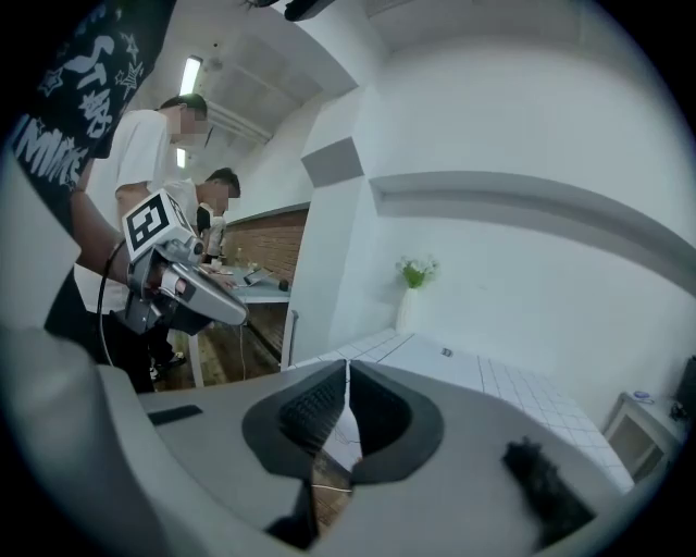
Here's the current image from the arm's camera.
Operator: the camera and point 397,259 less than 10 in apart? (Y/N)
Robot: N.
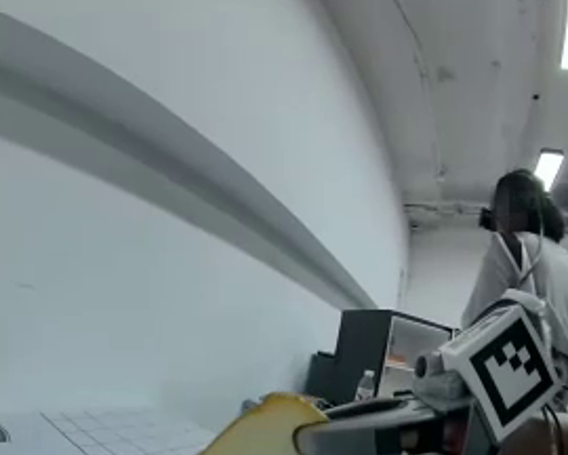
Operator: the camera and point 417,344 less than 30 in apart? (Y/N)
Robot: N.
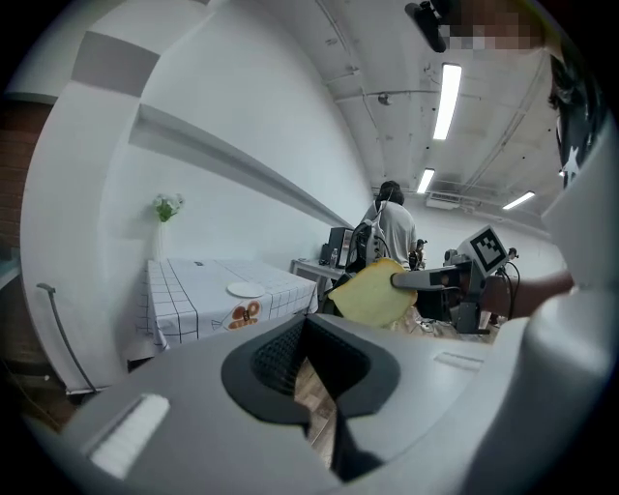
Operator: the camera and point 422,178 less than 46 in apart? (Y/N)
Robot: N.
